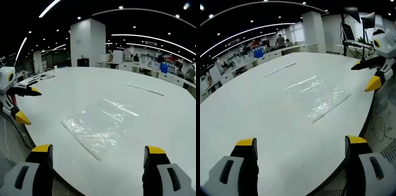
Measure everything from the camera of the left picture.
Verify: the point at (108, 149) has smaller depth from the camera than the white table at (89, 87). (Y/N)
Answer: Y
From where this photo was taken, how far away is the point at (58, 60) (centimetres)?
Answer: 414.8 cm
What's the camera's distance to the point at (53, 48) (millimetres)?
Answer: 4094 mm
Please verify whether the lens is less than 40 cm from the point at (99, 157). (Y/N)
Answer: Y
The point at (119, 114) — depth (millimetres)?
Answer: 283 mm
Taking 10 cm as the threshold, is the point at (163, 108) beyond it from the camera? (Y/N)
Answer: Y
